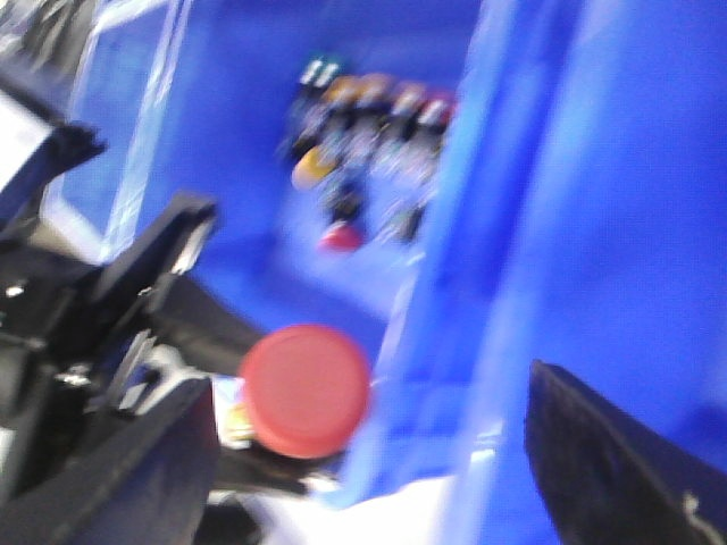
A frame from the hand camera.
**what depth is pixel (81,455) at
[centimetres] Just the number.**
19.8

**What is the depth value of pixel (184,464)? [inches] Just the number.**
3.9

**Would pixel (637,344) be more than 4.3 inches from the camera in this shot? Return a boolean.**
true

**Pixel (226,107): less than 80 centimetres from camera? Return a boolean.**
true

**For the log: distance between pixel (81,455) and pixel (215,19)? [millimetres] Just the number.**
462

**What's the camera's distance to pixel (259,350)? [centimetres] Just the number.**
14.9

